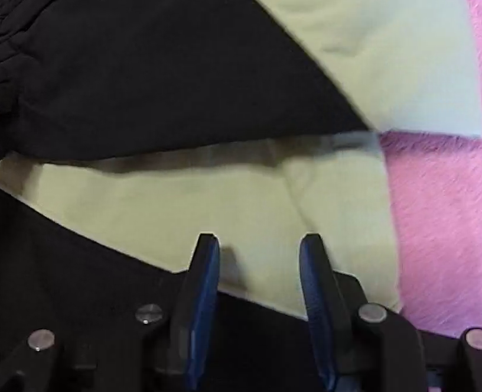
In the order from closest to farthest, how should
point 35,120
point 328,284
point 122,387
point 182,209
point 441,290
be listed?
point 122,387 → point 328,284 → point 441,290 → point 182,209 → point 35,120

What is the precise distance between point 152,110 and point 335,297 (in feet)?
0.354

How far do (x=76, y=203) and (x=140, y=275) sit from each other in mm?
51

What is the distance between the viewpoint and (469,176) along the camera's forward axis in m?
0.115

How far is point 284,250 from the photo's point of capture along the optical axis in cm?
13.1

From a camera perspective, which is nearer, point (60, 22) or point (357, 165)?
point (357, 165)

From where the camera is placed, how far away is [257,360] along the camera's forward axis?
129mm

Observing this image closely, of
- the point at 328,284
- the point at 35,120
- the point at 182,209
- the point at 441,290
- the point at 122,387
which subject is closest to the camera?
the point at 122,387

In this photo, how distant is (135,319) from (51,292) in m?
0.112

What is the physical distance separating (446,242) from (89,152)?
0.524 ft

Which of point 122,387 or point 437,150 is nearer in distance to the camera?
point 122,387

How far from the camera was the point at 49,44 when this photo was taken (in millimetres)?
182

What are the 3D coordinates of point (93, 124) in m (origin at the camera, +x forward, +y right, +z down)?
(0.162, -0.072, -0.033)

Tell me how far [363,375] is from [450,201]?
0.079 m

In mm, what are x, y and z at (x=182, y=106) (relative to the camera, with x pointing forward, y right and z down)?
(144, -24, -36)

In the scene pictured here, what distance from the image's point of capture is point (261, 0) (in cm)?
13.7

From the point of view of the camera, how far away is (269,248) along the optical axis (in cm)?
13.3

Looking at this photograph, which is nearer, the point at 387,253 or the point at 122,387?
the point at 122,387

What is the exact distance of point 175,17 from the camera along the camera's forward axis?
15.0cm

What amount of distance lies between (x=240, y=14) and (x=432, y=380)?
14.7 centimetres

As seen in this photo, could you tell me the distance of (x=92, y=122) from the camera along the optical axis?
0.533 feet

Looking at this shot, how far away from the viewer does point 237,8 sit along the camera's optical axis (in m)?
0.141

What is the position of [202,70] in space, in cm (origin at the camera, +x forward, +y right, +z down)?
(14.1, -1.6, -5.1)
